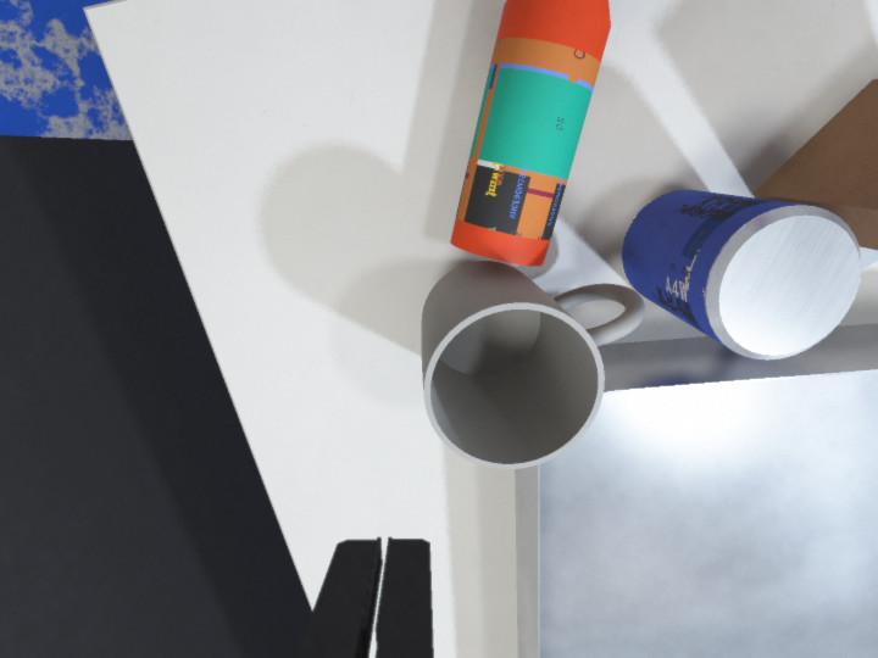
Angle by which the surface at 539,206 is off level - 23 deg
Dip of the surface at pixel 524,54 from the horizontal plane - 34 deg
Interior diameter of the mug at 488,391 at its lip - 3.2 inches
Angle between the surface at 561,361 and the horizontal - 89 deg
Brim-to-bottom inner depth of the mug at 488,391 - 4.2 inches
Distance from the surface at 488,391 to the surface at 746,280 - 6.3 inches
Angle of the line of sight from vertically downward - 19 deg
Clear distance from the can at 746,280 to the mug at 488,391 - 0.6 inches
